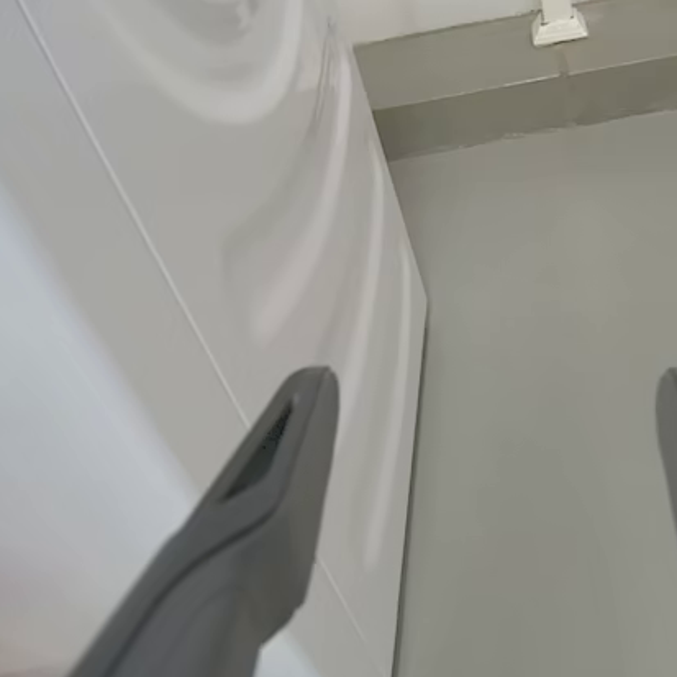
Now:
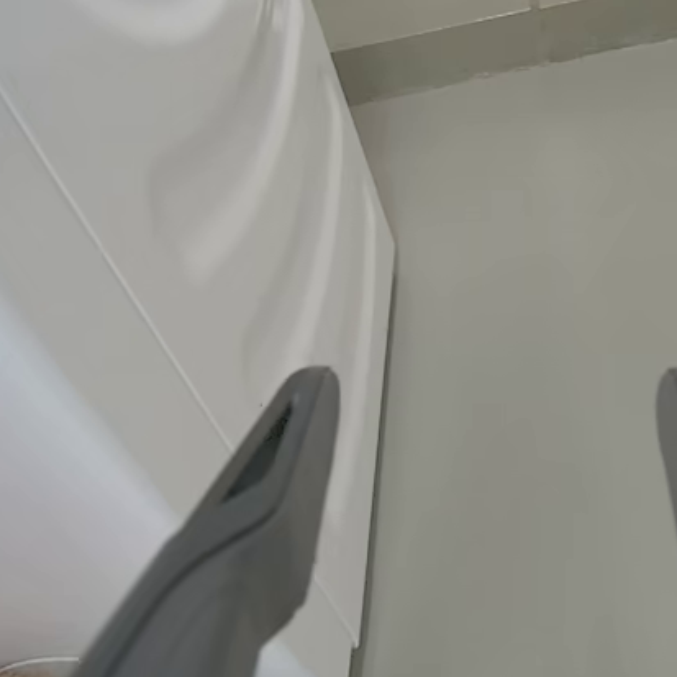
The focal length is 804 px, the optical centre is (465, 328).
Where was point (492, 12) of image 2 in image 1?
[522, 77]
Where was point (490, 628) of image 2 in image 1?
[515, 674]
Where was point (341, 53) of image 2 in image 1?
[381, 111]
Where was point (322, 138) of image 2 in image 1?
[365, 200]
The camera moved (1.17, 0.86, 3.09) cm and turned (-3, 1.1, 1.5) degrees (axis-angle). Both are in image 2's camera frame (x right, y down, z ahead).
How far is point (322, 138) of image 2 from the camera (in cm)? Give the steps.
In image 1: (365, 200)
Lens distortion: small
Without the rotation = (365, 200) rotated by (3, -1.1, -1.5) degrees = (344, 159)
Parallax in x = 344 - 322 = 22 px
Pixels from centre = 344 - 465 = -121 px
Depth = (focal length * move right - pixels from centre * move ahead) / parallax = (804 * 1.17 - (-121) * 3.09) / 22 = (940.68 - (-373.89)) / 22 = 1314.57 / 22 = 59.8 cm
